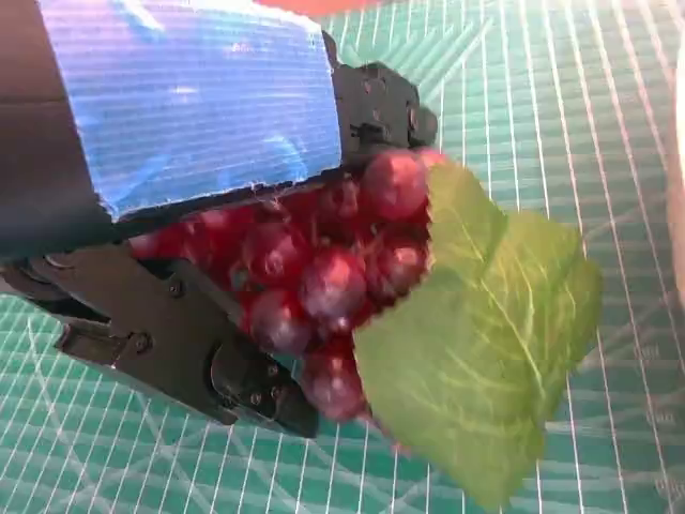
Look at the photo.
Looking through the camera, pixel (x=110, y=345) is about 3.0 inches away.
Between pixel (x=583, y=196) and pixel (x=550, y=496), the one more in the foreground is pixel (x=550, y=496).
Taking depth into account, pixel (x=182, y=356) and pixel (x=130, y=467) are 3.9 inches apart.
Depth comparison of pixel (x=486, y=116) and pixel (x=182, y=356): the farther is pixel (x=486, y=116).
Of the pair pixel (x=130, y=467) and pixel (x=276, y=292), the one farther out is pixel (x=130, y=467).
